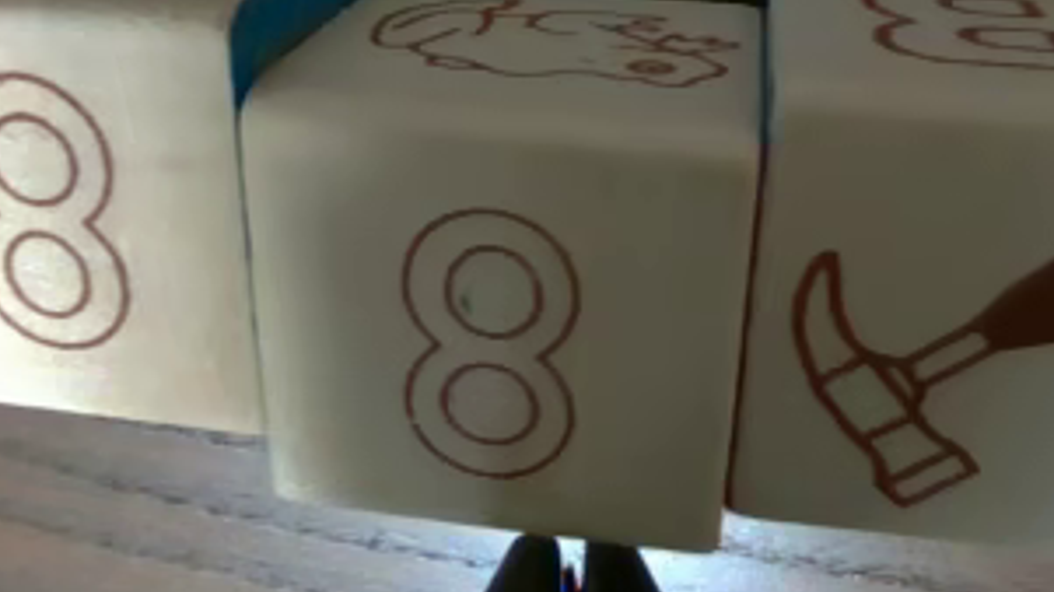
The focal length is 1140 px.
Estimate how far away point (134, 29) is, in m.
0.06
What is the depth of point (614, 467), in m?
0.07
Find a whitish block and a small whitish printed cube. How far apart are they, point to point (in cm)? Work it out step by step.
Whitish block: pixel (26, 54), depth ≈ 6.5 cm
Small whitish printed cube: pixel (502, 148), depth ≈ 6.2 cm
Gap in the image plane ≈ 2.8 cm
Depth gap = 6.5 - 6.2 = 0.3 cm
Total distance = sqrt(gap in the image plane^2 + depth gap^2) = sqrt(2.8^2 + 0.3^2) = 2.8 cm
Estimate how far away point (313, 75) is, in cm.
6.6
